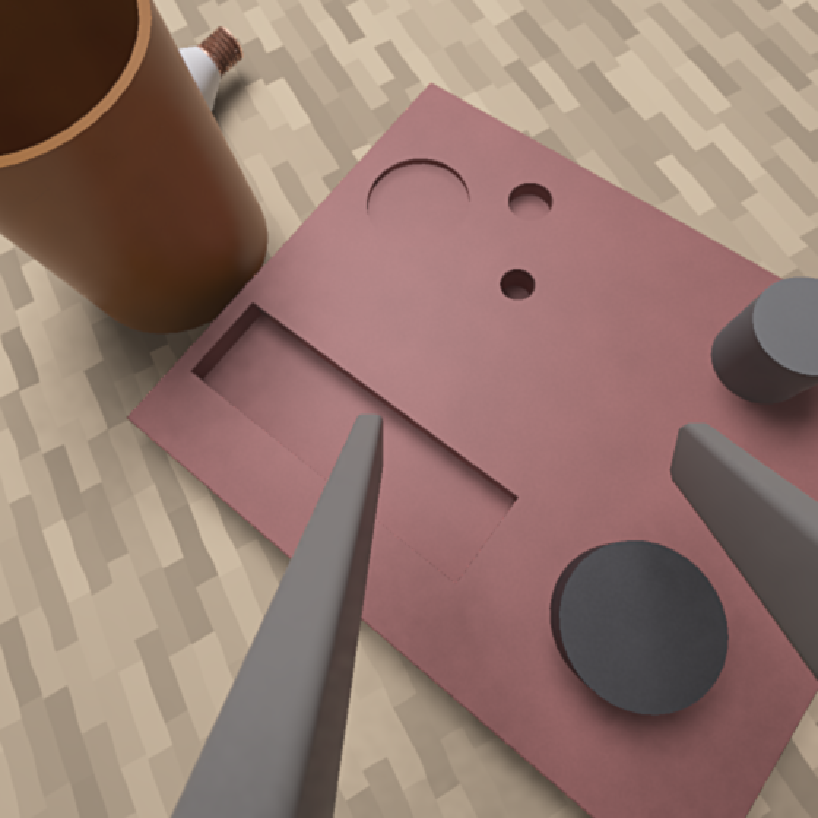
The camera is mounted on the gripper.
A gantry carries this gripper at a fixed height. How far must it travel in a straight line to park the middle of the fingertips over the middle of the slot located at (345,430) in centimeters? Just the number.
5
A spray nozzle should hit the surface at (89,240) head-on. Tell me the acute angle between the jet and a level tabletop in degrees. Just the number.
0
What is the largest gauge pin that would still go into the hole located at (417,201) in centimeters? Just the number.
4
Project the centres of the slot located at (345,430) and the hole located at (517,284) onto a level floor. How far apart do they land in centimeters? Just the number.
8
